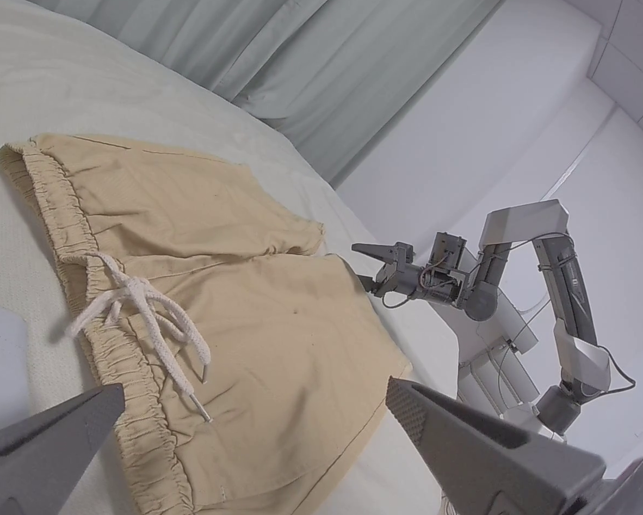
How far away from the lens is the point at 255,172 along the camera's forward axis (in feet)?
2.045

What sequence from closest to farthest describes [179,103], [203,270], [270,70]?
[203,270] < [179,103] < [270,70]

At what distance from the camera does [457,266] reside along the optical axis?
1.561 feet

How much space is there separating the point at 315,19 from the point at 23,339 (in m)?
1.585

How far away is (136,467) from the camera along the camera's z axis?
0.102m

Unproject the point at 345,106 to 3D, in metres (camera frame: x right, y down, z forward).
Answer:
(0.192, -0.992, 1.767)

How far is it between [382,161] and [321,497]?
2.327 meters

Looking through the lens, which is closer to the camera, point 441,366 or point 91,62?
point 91,62

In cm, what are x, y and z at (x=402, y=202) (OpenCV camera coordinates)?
(64.5, -41.9, 222.6)

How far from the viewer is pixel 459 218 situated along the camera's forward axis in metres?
2.357

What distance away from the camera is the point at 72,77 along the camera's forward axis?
284 mm

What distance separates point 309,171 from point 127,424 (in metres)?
1.307

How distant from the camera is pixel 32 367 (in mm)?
94

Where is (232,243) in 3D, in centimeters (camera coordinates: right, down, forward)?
(-8.6, -1.3, 26.5)

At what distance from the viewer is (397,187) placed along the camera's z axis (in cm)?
222.7

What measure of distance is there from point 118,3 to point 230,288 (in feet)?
3.677

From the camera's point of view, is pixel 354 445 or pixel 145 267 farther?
pixel 354 445

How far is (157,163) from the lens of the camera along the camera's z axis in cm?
29.3

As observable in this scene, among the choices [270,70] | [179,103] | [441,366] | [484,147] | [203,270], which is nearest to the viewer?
[203,270]

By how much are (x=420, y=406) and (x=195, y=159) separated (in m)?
0.442

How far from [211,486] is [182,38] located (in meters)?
1.319

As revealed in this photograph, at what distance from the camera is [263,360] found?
24.0cm

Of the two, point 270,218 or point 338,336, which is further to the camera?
point 270,218
